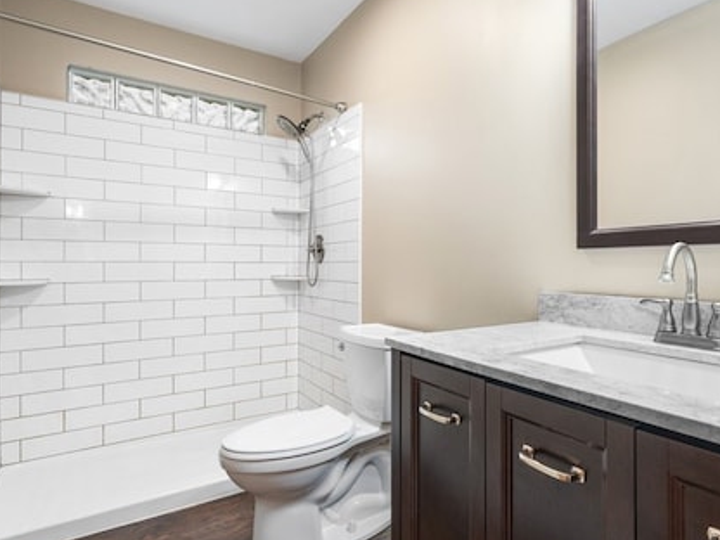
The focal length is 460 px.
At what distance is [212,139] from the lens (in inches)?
122

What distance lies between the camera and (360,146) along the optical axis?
8.40ft

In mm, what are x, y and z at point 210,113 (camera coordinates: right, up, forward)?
(-937, 1024, 3215)

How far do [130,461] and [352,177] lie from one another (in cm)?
193

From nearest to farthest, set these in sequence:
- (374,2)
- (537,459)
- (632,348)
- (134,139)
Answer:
(537,459), (632,348), (374,2), (134,139)

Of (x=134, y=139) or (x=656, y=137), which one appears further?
(x=134, y=139)

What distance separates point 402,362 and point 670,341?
2.12 ft

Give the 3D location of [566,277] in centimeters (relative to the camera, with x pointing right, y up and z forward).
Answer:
(65, -2, 137)

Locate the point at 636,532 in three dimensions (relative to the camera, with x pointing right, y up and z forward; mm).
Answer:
(391, -371, 606)

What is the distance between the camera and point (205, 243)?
310 cm

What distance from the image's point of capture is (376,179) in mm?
2426

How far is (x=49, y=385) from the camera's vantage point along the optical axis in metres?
2.79

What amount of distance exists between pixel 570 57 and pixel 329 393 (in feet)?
7.36

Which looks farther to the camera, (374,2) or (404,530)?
(374,2)

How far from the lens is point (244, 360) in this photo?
10.5 feet

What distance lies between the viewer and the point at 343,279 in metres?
2.74

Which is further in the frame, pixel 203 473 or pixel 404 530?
pixel 203 473

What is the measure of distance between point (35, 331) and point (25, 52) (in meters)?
1.47

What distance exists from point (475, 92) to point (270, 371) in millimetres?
2290

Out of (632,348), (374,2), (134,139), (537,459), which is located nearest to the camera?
(537,459)

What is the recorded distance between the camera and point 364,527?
1949 millimetres

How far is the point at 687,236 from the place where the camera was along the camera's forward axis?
3.42 ft

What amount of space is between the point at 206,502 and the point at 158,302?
122cm
